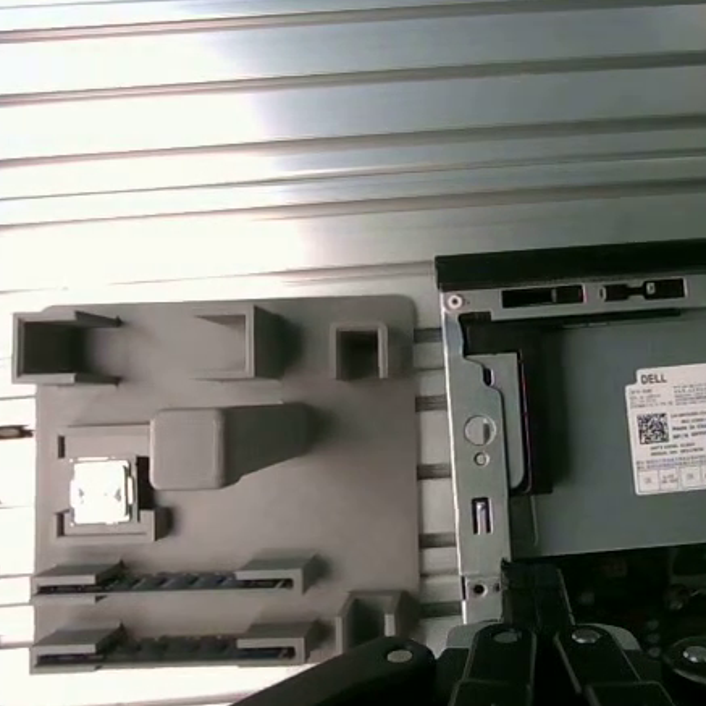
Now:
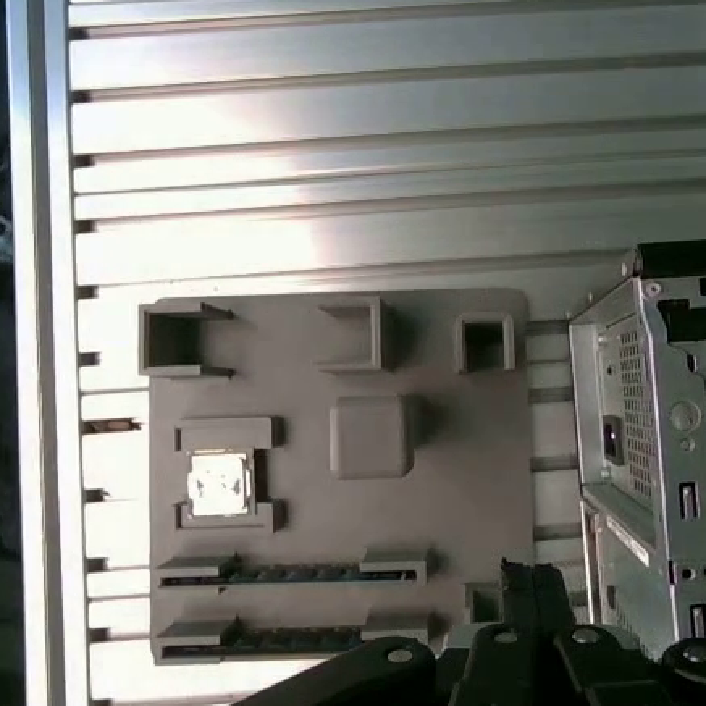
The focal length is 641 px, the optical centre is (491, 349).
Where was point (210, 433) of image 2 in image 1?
[94, 441]
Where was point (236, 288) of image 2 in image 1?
[130, 295]
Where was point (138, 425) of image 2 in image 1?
[29, 432]
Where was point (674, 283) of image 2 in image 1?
[476, 295]
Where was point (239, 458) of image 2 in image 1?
[122, 465]
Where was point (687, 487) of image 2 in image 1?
[480, 502]
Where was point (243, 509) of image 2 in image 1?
[124, 517]
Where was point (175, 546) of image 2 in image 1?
[58, 554]
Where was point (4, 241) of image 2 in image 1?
out of view
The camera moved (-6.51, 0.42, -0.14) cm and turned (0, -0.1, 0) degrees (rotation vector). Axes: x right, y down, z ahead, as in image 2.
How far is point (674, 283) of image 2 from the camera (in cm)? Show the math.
Same point in image 1: (476, 295)
Lens distortion: small
Corrected for the turn = (476, 295) rotated by (0, 0.1, 0) degrees = (477, 295)
Disparity in x = 477 - 674 = -197 px
Pixels from centre = 477 - 491 = -14 px
Depth = (focal length * move right - pixels from centre * move ahead) / disparity = (641 * (-6.51) - (-14) * (-0.14)) / (-197) = (-4172.91 - 1.96) / (-197) = -4174.87 / (-197) = 21.2 cm
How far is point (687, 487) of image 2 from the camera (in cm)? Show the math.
Same point in image 1: (480, 502)
Lens distortion: small
Corrected for the turn = (480, 502) rotated by (0, 0.1, 0) degrees = (481, 502)
Disparity in x = 481 - 687 = -206 px
Pixels from centre = 481 - 491 = -10 px
Depth = (focal length * move right - pixels from centre * move ahead) / disparity = (641 * (-6.51) - (-10) * (-0.14)) / (-206) = (-4172.91 - 1.4) / (-206) = -4174.31 / (-206) = 20.3 cm
